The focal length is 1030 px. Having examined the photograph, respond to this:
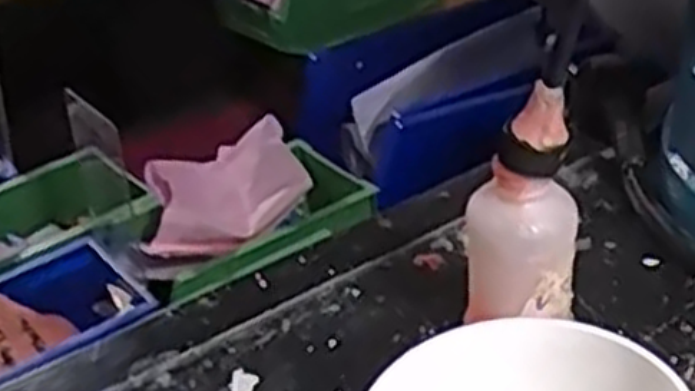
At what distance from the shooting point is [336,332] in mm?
402

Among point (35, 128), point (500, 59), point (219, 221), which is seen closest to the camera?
point (219, 221)

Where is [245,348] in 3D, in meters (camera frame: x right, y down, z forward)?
(-0.039, 0.059, 0.400)

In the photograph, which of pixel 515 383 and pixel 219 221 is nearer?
pixel 515 383

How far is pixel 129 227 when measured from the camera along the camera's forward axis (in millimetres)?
675

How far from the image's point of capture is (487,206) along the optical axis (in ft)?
1.097

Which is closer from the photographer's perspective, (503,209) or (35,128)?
(503,209)

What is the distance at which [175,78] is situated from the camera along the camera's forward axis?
1.073 meters

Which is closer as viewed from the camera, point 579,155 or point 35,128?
point 579,155

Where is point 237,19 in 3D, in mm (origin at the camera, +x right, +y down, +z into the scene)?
(-83, -134, 815)

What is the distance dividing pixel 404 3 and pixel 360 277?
447mm

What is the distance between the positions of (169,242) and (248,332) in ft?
0.819

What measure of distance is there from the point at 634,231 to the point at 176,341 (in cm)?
19.5

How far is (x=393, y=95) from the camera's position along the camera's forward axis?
0.729 meters

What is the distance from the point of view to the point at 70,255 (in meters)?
0.665

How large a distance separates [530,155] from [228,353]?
0.152 meters

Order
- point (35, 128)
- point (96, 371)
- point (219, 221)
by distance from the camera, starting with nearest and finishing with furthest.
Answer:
point (96, 371) → point (219, 221) → point (35, 128)

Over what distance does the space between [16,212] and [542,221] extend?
49.6cm

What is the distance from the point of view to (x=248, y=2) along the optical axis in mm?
821

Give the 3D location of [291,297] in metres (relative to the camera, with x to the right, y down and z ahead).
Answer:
(-0.023, 0.042, 0.426)

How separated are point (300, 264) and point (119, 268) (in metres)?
0.253

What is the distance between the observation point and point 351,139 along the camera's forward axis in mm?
773

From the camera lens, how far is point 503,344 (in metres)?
0.308
